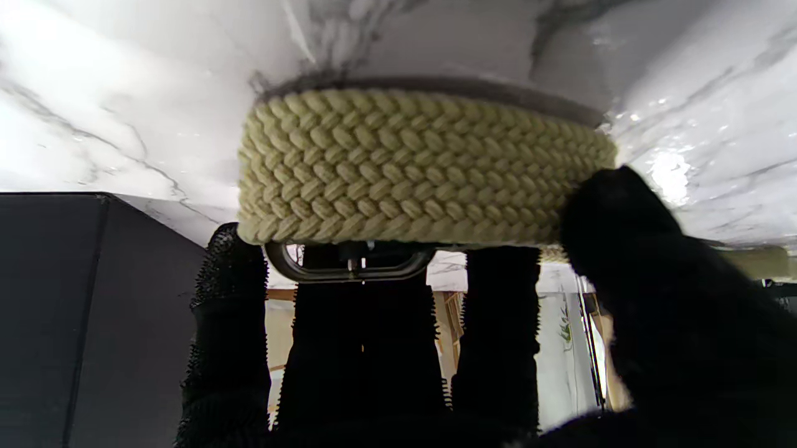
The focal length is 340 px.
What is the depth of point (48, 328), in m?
0.116
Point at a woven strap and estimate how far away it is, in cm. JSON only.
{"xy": [386, 165], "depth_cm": 7.2}
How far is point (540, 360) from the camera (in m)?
1.269
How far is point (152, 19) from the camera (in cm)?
6.0
